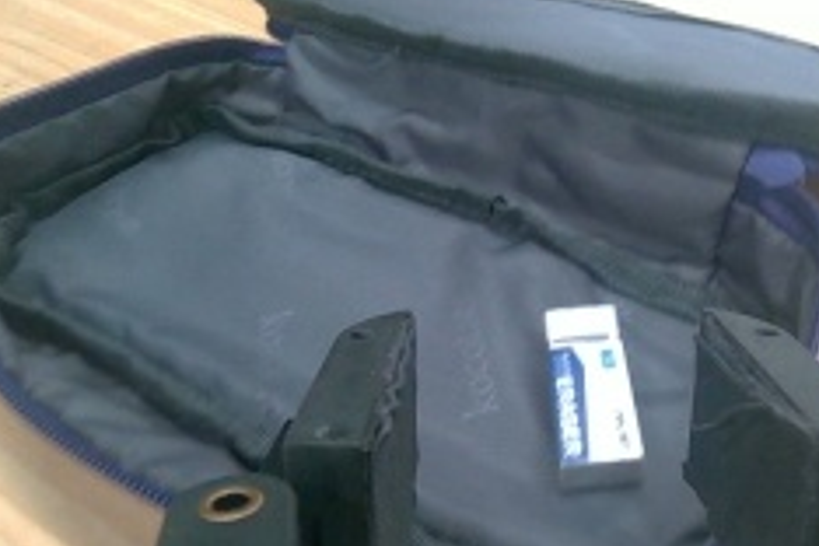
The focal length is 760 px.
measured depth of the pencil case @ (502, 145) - 0.222 metres.
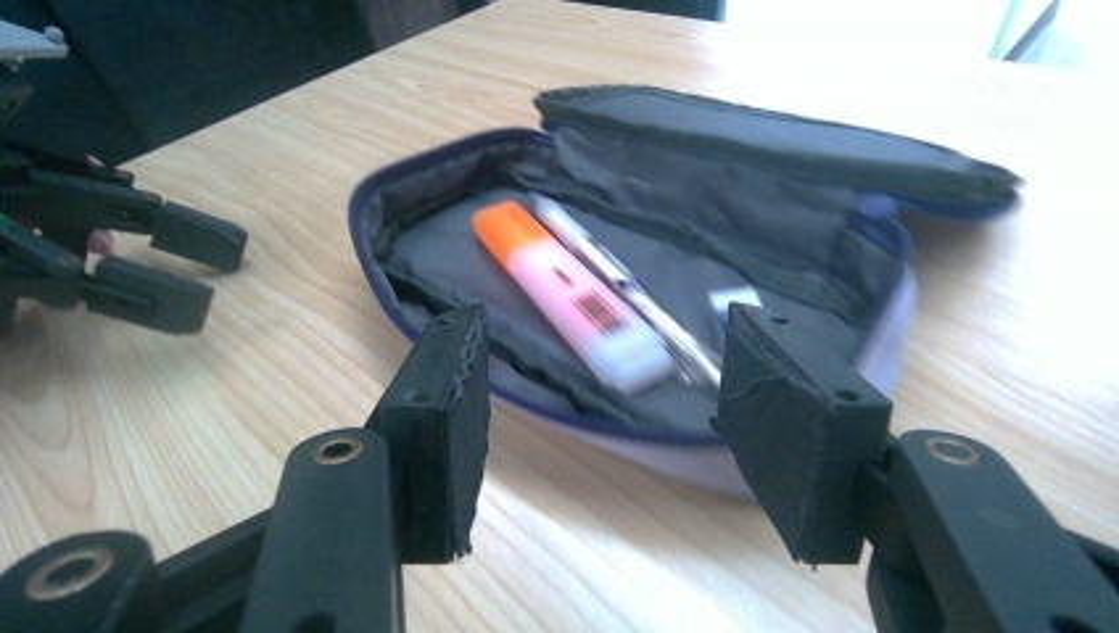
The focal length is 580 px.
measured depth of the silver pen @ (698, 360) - 0.201 metres.
